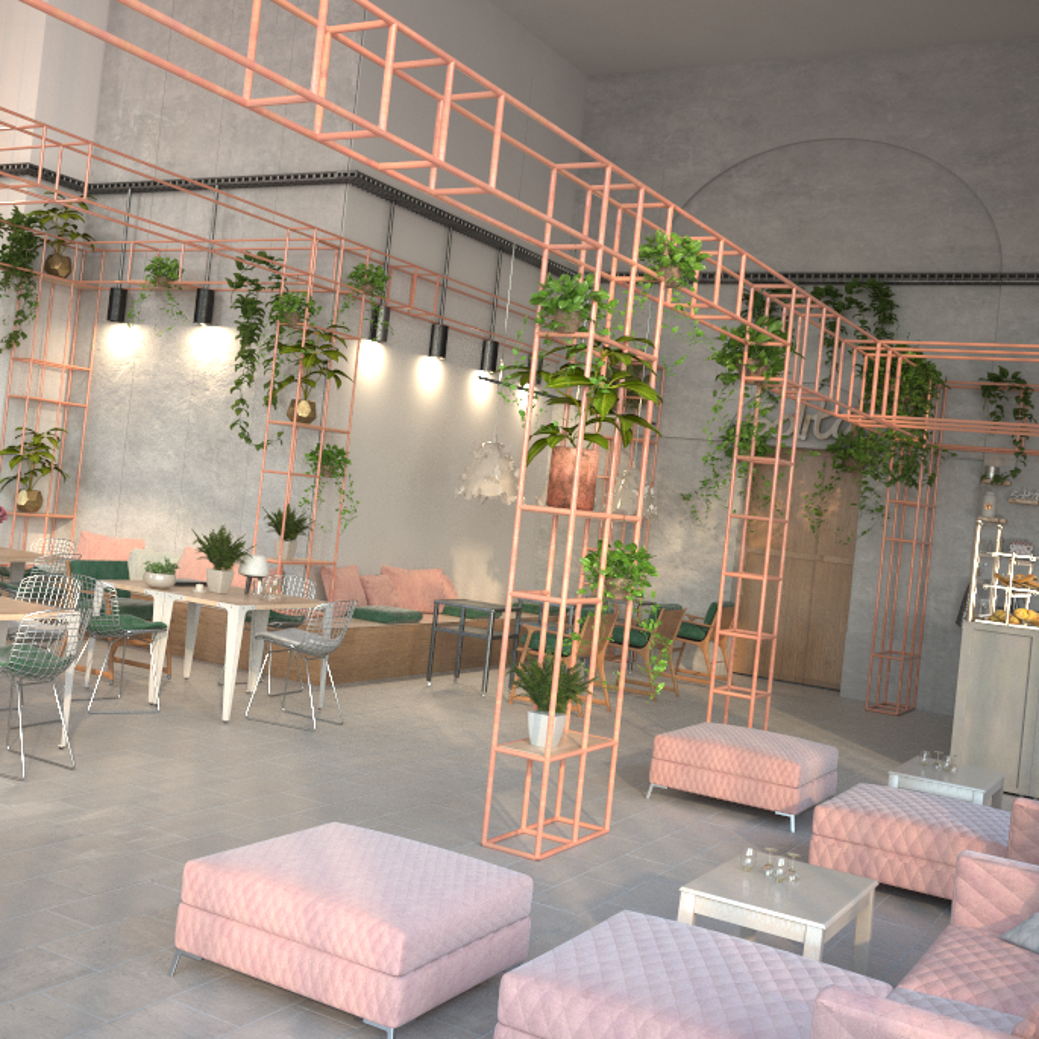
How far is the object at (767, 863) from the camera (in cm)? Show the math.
Edge pixels: (742, 860), (796, 870)
True size ≈ 21.3 cm
Size in the image = √((796 − 742)² + (870 − 860)²) = 55 px
Focal length ≈ 1350 px
Distance = focal length × true size / size in the image = 1350 × 21.3 / 55 = 522.8 cm
